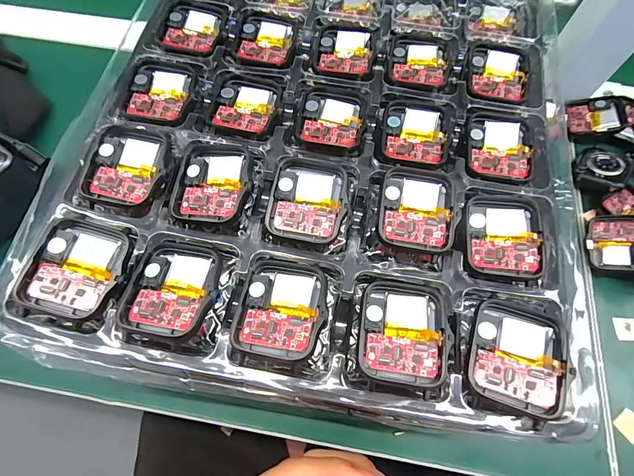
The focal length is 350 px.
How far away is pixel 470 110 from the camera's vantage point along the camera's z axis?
202 mm

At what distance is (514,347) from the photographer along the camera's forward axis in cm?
14.8

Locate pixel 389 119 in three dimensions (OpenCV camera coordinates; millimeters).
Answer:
(42, -68, 199)

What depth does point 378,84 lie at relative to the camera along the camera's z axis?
0.209 m

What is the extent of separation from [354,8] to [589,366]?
0.299 meters

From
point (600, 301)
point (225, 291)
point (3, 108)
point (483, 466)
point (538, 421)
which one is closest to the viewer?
point (538, 421)

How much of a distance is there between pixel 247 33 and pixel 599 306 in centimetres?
30.8

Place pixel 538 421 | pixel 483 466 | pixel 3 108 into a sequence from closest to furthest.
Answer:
1. pixel 538 421
2. pixel 483 466
3. pixel 3 108

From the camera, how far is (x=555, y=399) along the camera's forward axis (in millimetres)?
135

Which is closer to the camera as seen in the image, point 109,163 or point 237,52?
point 109,163

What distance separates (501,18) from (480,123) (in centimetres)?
10.2

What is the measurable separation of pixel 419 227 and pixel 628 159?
0.235 metres

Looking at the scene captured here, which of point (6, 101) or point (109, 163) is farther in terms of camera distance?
point (6, 101)

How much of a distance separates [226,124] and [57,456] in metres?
1.094

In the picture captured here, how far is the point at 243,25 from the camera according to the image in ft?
0.739

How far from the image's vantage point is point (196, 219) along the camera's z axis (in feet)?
0.579

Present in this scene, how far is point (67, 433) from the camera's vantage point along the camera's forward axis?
89.1 centimetres

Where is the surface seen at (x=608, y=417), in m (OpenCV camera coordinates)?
(0.185, 0.114, 0.220)

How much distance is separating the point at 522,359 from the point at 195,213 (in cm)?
16.2

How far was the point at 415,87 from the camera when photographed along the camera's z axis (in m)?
0.210

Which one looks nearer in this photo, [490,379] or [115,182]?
[490,379]

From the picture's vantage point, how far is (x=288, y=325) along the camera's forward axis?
149mm

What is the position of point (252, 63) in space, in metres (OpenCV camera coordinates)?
(-0.041, -0.109, 0.217)
